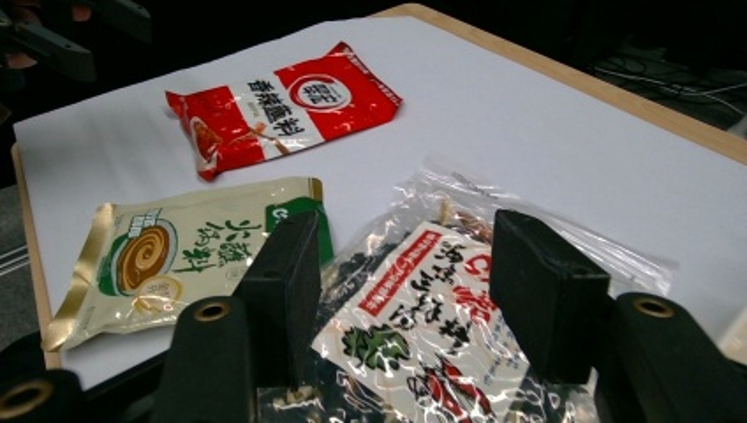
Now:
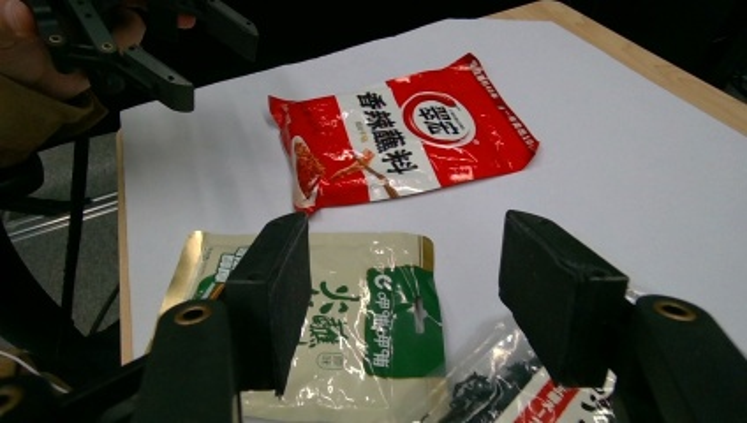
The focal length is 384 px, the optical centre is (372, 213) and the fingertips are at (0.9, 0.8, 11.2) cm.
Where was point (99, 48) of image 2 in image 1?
out of view
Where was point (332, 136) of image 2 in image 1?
[227, 115]
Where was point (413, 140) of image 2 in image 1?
[298, 110]
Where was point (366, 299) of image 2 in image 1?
[266, 225]
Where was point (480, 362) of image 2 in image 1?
[359, 246]
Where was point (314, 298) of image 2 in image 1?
[220, 233]
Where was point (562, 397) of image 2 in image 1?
[420, 253]
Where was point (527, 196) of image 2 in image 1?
[396, 138]
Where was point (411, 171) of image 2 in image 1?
[299, 133]
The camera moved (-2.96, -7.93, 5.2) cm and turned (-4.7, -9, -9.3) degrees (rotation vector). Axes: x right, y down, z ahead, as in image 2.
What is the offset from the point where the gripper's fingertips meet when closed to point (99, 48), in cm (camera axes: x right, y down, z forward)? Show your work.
Match in image 1: out of view, so can't triangulate
Depth by eye: about 20.9 cm
Right of the camera: about -15.0 cm
Down from the camera: about -9.1 cm
From the fingertips = (right, down, depth) - fingertips = (-15.0, -9.1, 20.9) - (0.9, 0.8, 11.2) = (-15.9, -9.9, 9.7) cm
Between the fingers? no
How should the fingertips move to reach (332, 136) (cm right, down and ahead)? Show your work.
Match in image 1: (227, 115)
Lens distortion: small
Without the rotation = (227, 115) rotated by (4.7, 9, 9.3) degrees = (309, 68)
Shift in y = 68 - 136 = -68 px
Pixels from centre = 68 - 213 = -145 px
Depth = (focal length * move down - pixels from centre * move ahead) / shift = (384 * (-7.93) - (-145) * 5.2) / (-68) = (-3045.12 - (-754)) / (-68) = -2291.12 / (-68) = 33.7 cm
Right of the camera = (x - centre x) * depth / focal length = (332 - 372) * 33.7 / 384 = -3.5 cm
Down from the camera = (y - centre y) * depth / focal length = (136 - 213) * 33.7 / 384 = -6.8 cm
From the fingertips = (right, down, depth) - fingertips = (-3.5, -6.8, 33.7) - (0.9, 0.8, 11.2) = (-4.4, -7.6, 22.5) cm
Between the fingers? no
